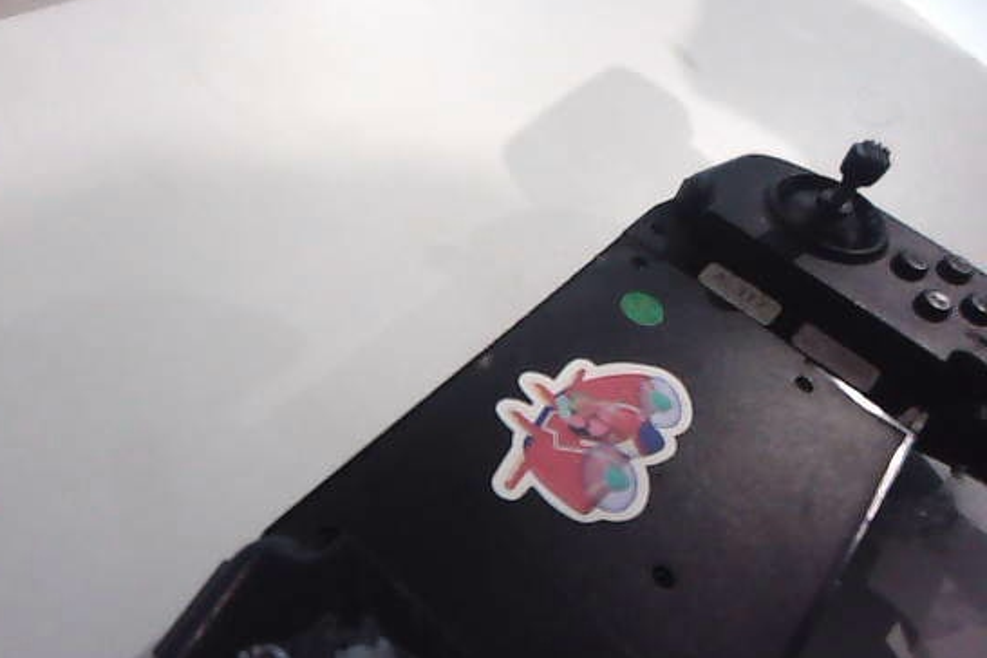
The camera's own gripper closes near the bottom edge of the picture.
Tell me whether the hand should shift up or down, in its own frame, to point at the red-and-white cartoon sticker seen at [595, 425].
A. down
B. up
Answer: A. down
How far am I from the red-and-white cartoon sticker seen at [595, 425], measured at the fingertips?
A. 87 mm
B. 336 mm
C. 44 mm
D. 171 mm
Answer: A. 87 mm
